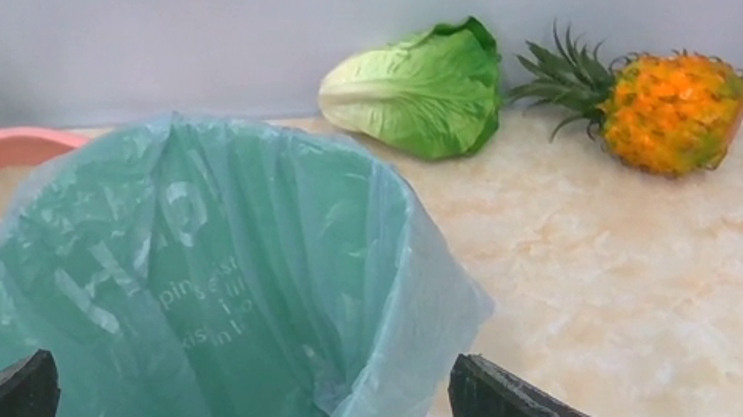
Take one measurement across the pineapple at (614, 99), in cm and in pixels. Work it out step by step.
True size ≈ 17.9 cm
Endpoints: (530, 81), (736, 127)
Size in the image = sqrt((736 - 530)^2 + (127 - 81)^2) = 211 px
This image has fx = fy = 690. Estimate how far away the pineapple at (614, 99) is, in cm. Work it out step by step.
Depth = focal length * true size / size in the image = 690 * 17.9 / 211 = 58.5 cm
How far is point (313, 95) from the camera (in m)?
0.76
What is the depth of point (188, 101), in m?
0.79
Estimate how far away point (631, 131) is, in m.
0.58
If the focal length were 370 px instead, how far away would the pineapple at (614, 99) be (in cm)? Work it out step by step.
Depth = focal length * true size / size in the image = 370 * 17.9 / 211 = 31.4 cm
